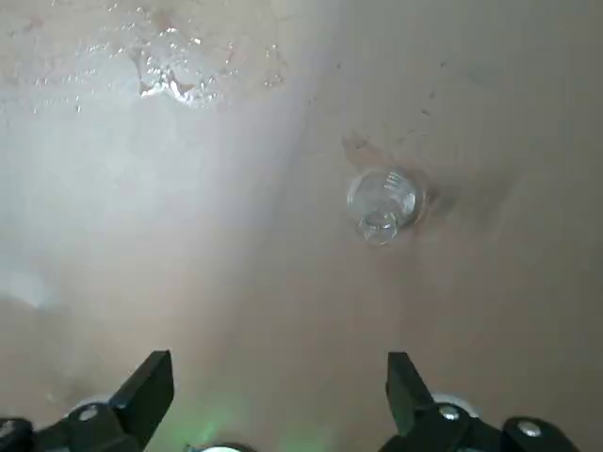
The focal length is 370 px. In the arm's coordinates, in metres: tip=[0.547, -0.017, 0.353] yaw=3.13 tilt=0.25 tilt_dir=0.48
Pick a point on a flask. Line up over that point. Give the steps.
Flask: pixel (384, 202)
Where the gripper would land: (354, 208)
Error right in the picture ≈ 0.040 m
Error up in the picture ≈ 0.009 m
Picture right, in the arm's axes = (cos(yaw), sin(yaw)) = (cos(3.13), sin(3.13)) = (-1.000, 0.012)
Picture up, in the arm's axes = (-sin(yaw), cos(yaw)) = (-0.012, -1.000)
Move = error right × picture right + error up × picture up = 0.040 × (-1.000, 0.012) + 0.009 × (-0.012, -1.000) = (-0.040, -0.009) m
Goal = tip + move = (0.547, -0.017) + (-0.040, -0.009) = (0.507, -0.026) m
Length of the move = √((-0.040)² + (-0.009)²) = 0.041 m
Already lined up (within 0.02 m)? 0.041 ≥ 0.02, so no
